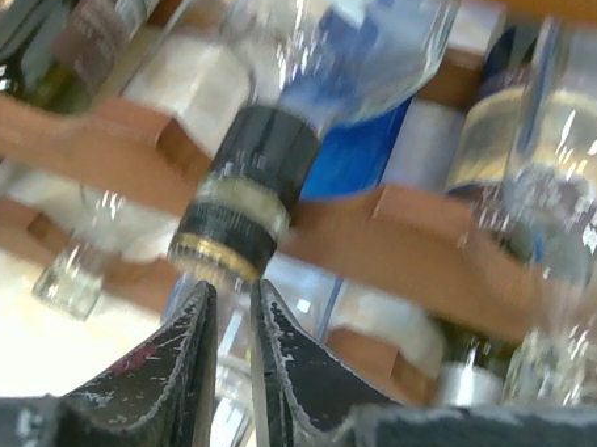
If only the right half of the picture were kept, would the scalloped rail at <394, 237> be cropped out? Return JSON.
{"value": "no"}

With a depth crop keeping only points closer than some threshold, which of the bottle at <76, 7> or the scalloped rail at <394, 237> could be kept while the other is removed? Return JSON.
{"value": "the scalloped rail"}

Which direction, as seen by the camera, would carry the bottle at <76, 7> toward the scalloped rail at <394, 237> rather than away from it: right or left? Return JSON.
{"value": "right"}

